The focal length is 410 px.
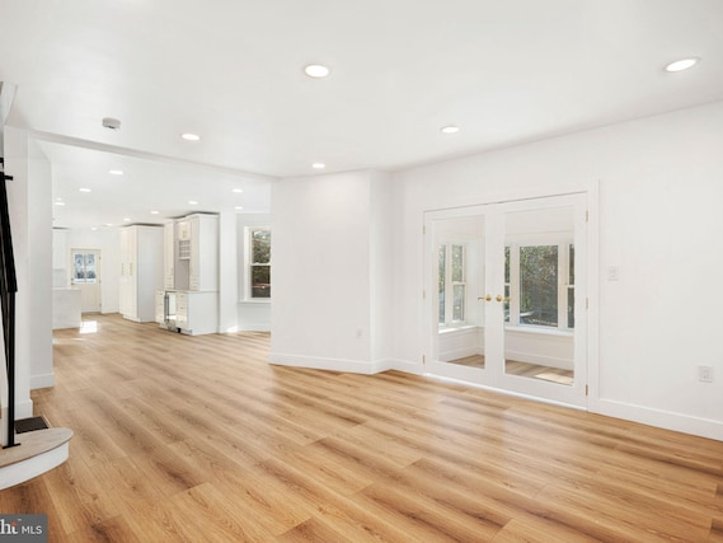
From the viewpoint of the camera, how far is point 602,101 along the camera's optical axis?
3080 millimetres

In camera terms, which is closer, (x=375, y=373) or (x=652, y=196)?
(x=652, y=196)

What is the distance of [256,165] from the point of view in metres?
5.00

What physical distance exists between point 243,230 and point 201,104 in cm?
594

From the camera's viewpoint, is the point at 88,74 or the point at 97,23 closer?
the point at 97,23

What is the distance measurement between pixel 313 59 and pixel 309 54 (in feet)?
0.20

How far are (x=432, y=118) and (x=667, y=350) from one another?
271cm

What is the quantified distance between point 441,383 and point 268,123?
10.7ft

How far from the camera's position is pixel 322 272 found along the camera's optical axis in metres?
5.38

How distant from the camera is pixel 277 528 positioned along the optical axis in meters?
2.05

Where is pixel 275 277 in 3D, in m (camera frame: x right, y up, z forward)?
(-1.20, -0.09, 5.70)

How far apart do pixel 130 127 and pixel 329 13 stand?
98.4 inches

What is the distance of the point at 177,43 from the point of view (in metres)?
2.32

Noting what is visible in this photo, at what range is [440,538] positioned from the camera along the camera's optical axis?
6.43 feet

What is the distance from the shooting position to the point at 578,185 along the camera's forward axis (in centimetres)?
378

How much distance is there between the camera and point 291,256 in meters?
5.57

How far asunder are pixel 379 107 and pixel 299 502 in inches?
109

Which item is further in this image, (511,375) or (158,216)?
(158,216)

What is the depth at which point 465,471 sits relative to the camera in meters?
2.63

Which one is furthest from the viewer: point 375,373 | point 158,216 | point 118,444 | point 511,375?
point 158,216

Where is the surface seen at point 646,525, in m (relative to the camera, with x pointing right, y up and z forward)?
(1.43, -1.28, 2.05)

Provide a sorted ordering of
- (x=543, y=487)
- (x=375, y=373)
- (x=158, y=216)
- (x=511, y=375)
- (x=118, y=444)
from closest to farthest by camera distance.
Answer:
(x=543, y=487)
(x=118, y=444)
(x=511, y=375)
(x=375, y=373)
(x=158, y=216)

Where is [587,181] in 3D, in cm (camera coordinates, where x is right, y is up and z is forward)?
(207, 83, 373)
